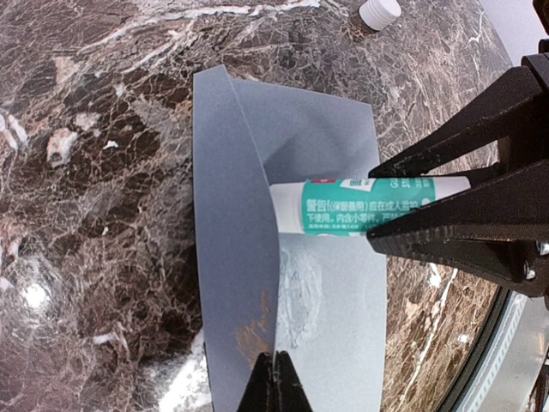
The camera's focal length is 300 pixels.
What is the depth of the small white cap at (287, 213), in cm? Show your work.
Actual span ~ 2.0 cm
Opposite edges: (287, 184), (287, 233)
Span in pixels = 233 - 184 = 49 px
Depth = focal length * actual span / span in pixels = 300 * 2.0 / 49 = 12.2 cm
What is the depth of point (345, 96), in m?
0.16
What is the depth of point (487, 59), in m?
0.29
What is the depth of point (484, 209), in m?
0.07
